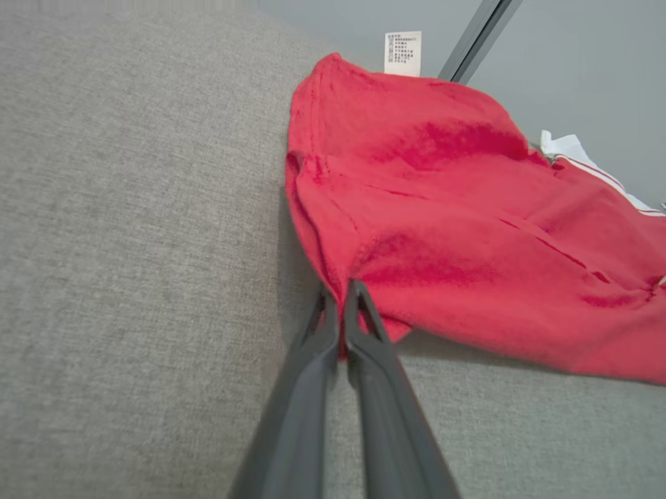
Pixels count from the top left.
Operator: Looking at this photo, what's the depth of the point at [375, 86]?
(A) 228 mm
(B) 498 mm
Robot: A
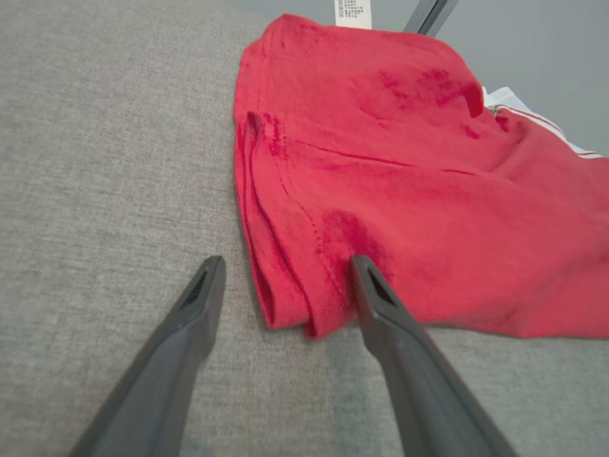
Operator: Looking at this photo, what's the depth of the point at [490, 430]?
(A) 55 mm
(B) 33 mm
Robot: A
